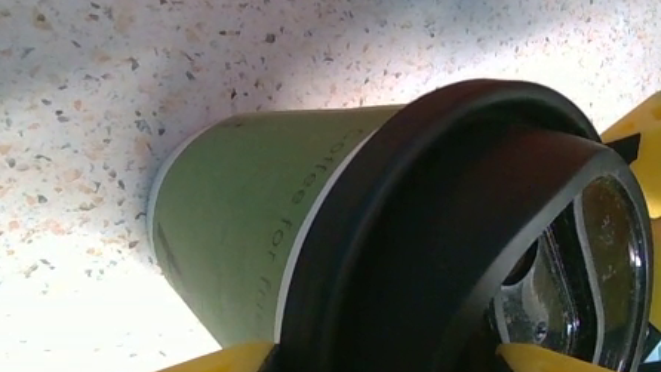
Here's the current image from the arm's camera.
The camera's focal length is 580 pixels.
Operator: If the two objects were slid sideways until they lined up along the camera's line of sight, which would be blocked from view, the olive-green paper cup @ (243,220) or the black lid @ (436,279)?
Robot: The olive-green paper cup
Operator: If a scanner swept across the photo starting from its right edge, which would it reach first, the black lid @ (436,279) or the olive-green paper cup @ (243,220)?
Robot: The black lid
